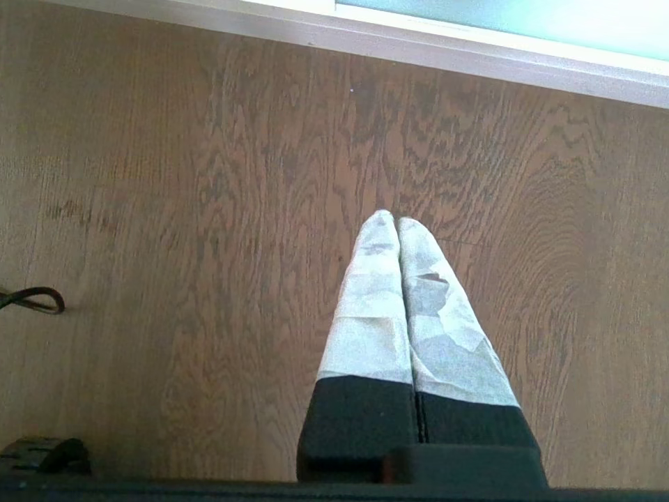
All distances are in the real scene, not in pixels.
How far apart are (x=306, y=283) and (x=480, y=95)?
33.0cm

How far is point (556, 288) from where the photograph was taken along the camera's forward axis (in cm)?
57.6

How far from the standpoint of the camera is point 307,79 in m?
0.57

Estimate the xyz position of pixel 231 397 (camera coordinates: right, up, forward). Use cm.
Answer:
(-13.2, -18.7, 57.7)

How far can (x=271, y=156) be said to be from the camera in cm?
57.3

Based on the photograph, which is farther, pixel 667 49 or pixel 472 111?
pixel 472 111

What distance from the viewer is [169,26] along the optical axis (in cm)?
57.1

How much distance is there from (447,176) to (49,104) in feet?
1.69

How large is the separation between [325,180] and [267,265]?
0.428 ft

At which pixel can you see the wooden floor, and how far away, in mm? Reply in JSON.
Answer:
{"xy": [148, 209], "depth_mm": 574}

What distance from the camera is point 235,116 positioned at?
57.2cm

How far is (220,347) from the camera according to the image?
576 millimetres

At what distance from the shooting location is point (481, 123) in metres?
0.57

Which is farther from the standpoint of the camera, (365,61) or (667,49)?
(365,61)

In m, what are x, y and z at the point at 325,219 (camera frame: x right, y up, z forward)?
(-0.011, 0.041, 0.573)

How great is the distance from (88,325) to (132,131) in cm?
25.3

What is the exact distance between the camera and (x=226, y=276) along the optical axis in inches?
22.62
